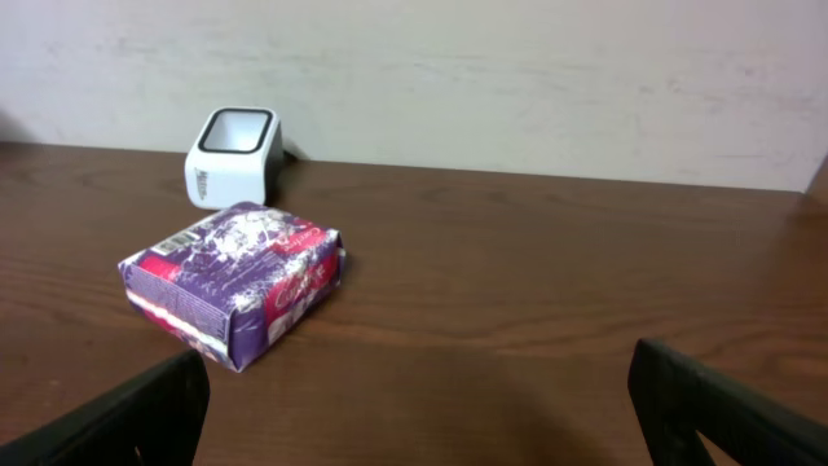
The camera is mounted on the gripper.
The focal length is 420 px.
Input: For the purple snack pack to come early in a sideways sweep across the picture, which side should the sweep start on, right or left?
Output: Left
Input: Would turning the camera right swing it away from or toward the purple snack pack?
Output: Away from
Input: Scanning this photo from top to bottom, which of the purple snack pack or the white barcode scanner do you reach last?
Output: The purple snack pack
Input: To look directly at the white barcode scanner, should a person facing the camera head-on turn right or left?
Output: Right
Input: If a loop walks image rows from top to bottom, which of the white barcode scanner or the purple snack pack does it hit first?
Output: The white barcode scanner
